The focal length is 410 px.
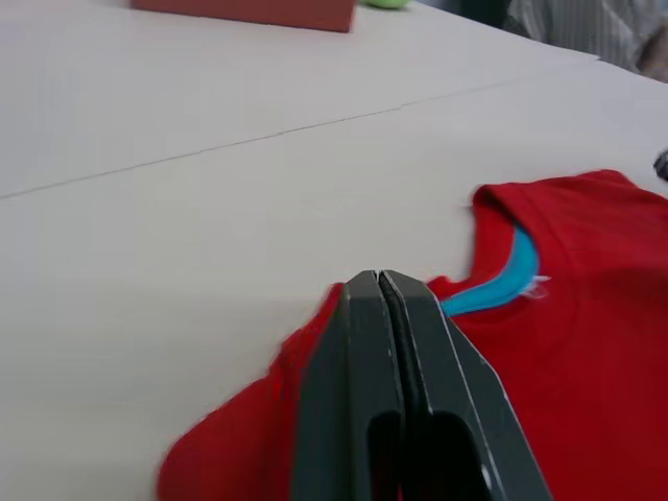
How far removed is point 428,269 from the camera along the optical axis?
0.562ft

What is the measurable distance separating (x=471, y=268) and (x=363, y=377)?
128mm

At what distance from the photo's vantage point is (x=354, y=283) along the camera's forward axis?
82mm

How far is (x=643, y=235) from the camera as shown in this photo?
8.19 inches

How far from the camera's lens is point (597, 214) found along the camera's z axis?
221mm

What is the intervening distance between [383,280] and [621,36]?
1.024 meters

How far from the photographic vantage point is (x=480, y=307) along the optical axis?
0.489 feet

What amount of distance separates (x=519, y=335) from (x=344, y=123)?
0.191m

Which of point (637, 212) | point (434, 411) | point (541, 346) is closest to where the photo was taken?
point (434, 411)

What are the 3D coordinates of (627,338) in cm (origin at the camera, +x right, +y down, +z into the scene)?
(11.2, 3.4, 15.4)

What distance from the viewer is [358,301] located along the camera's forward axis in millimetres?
73

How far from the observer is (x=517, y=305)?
155 mm

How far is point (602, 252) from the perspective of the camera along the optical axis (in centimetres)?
18.9

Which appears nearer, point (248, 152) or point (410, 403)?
point (410, 403)

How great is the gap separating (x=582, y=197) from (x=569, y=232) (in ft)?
0.164

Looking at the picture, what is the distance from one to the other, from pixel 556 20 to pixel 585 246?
892 millimetres

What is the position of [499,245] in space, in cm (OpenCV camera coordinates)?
(7.5, -0.2, 18.5)

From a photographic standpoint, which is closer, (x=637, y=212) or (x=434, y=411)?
(x=434, y=411)

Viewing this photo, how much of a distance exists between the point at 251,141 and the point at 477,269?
0.150 metres

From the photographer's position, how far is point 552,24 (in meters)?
0.859

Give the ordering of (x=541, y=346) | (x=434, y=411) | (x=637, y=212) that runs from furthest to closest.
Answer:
(x=637, y=212) → (x=541, y=346) → (x=434, y=411)

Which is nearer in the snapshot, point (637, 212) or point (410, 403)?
point (410, 403)

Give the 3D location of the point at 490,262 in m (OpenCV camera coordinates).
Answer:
(0.067, 0.006, 0.175)
